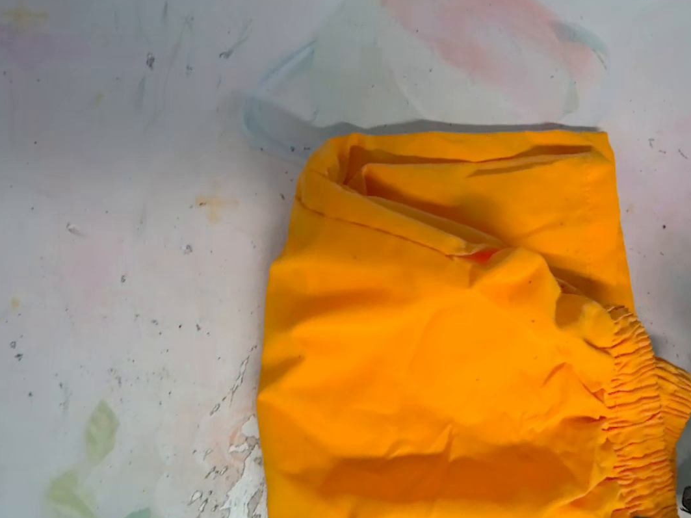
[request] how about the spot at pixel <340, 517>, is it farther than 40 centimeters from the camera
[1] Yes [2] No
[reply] 2
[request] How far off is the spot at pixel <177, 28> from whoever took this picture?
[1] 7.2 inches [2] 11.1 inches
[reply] 2
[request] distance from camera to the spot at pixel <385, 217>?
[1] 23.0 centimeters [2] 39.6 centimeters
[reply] 1
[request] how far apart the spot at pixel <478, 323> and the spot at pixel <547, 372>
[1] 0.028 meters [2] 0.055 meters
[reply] 2
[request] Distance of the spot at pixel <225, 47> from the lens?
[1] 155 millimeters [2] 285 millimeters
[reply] 2
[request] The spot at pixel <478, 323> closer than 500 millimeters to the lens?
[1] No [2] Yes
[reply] 2
